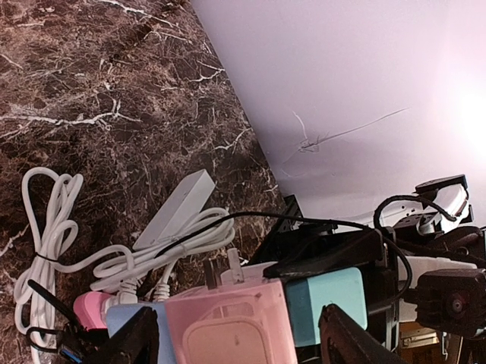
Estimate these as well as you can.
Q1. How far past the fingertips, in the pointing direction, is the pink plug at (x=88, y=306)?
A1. 6.7 centimetres more.

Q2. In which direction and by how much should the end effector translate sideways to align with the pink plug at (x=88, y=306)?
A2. Looks like 13.8 centimetres to the left.

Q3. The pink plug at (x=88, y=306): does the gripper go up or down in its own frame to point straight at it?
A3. Move down.

